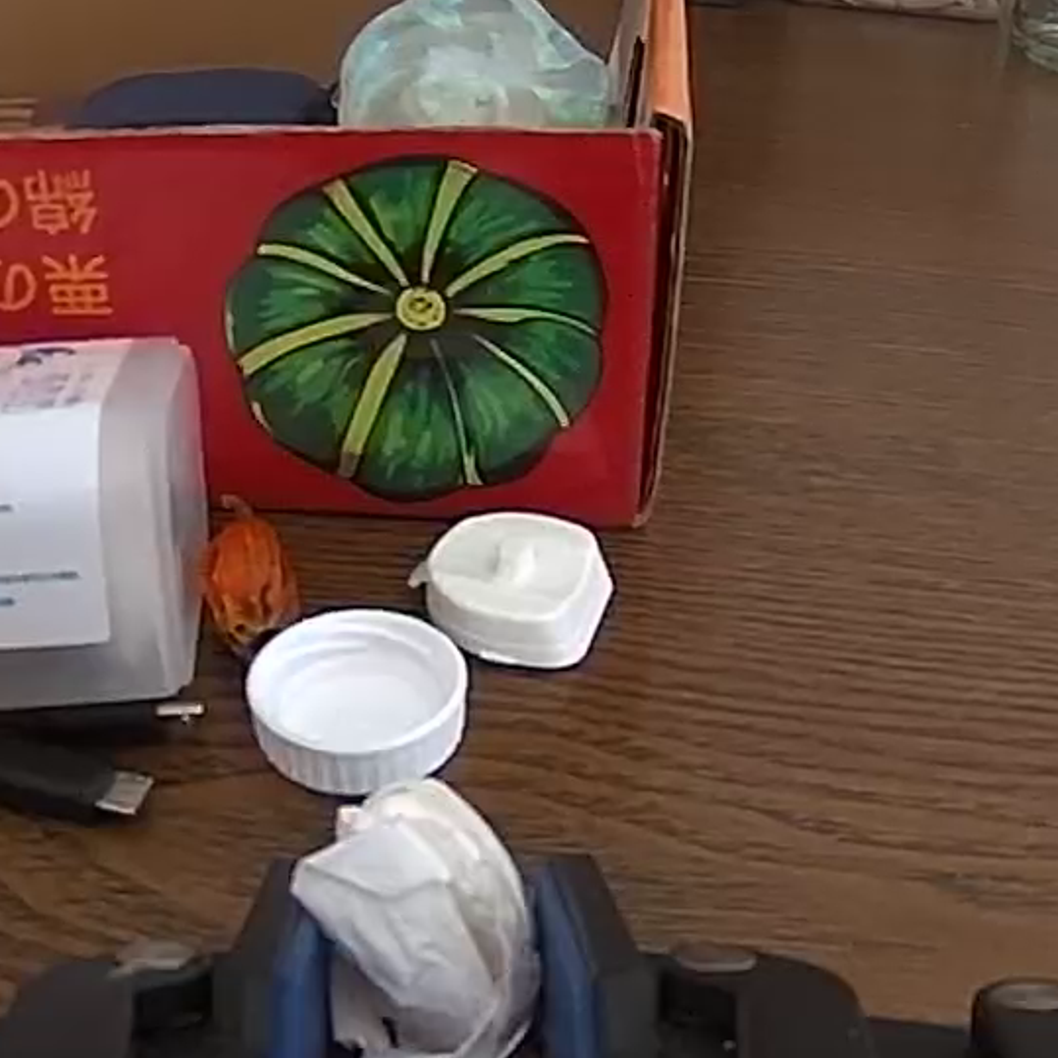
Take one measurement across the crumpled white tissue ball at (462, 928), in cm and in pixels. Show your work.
Physical span ≈ 1.7 cm
Edge pixels: (340, 964), (531, 909)
Span in the image = √((531 - 340)² + (964 - 909)²) = 199 px
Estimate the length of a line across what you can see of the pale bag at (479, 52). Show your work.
Physical span ≈ 5.3 cm
Edge pixels: (344, 52), (593, 52)
Span in the image = 593 - 344 = 249 px
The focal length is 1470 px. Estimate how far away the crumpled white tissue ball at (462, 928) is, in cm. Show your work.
Distance = focal length × physical span / span in the image = 1470 × 1.7 / 199 = 12.6 cm
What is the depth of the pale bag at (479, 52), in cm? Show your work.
Distance = focal length × physical span / span in the image = 1470 × 5.3 / 249 = 31.3 cm
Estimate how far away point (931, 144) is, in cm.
41.4
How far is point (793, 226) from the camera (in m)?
0.356
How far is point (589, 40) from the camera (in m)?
0.411
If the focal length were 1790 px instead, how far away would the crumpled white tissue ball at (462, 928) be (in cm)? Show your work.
Distance = focal length × physical span / span in the image = 1790 × 1.7 / 199 = 15.3 cm
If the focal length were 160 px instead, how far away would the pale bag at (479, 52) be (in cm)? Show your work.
Distance = focal length × physical span / span in the image = 160 × 5.3 / 249 = 3.4 cm
